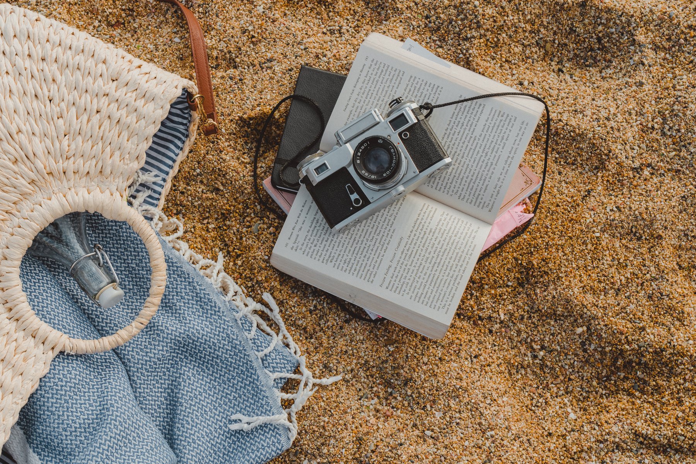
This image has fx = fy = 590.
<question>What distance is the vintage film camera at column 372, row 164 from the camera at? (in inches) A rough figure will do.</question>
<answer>~23 in</answer>
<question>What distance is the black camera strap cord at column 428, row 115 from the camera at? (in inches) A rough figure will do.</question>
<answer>~24 in</answer>
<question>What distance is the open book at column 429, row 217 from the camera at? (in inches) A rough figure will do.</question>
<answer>~24 in</answer>
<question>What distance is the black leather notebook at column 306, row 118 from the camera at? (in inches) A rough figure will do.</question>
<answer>~25 in</answer>
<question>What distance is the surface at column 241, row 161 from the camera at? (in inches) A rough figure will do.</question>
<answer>~25 in</answer>
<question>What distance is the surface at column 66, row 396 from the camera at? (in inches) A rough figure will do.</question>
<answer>~21 in</answer>
